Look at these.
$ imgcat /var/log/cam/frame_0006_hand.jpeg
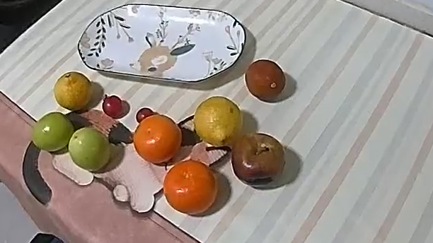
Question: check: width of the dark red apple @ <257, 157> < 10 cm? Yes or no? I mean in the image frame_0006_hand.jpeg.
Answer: Yes.

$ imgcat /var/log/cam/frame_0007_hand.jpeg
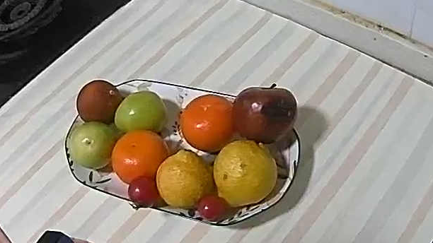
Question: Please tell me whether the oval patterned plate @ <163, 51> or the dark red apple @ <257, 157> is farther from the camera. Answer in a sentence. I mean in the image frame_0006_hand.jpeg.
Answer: The more distant is the oval patterned plate.

